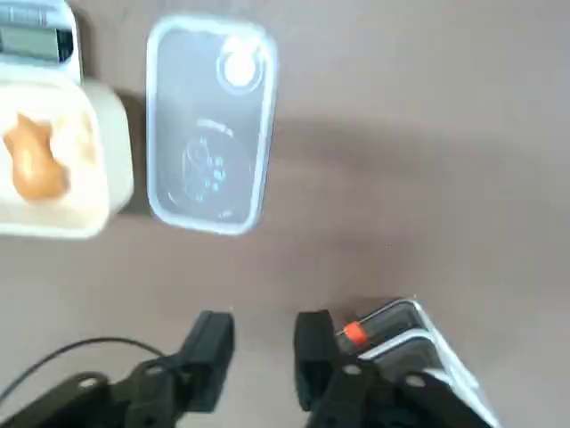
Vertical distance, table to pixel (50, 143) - 0.049m.
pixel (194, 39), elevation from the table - 0.000m.
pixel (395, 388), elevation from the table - 0.247m.
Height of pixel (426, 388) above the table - 0.248m.
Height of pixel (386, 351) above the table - 0.058m.
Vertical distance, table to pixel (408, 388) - 0.248m.
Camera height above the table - 0.317m.
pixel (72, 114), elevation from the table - 0.047m.
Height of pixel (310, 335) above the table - 0.222m.
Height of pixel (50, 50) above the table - 0.017m.
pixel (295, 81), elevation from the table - 0.000m.
